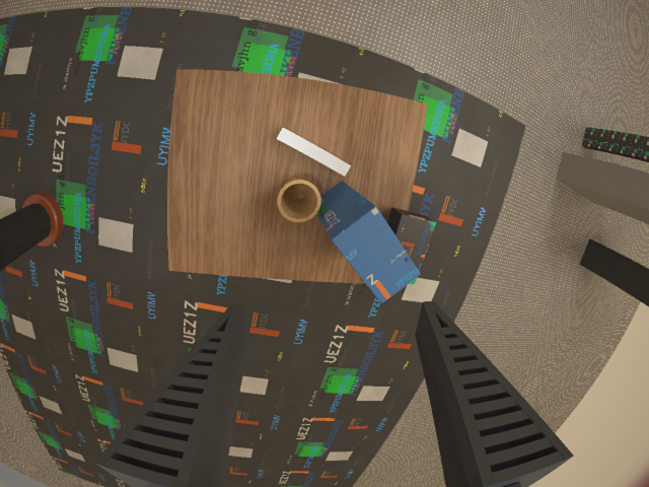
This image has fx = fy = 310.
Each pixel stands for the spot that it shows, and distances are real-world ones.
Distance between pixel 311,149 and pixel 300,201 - 7cm
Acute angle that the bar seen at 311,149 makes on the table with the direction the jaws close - 32 degrees
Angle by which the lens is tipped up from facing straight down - 23 degrees
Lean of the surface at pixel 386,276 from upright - 90 degrees
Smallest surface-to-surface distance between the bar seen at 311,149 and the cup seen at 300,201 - 3cm
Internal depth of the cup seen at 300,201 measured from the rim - 6cm
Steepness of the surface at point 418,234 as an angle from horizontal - 0 degrees
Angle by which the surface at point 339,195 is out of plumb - 0 degrees
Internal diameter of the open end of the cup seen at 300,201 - 4cm
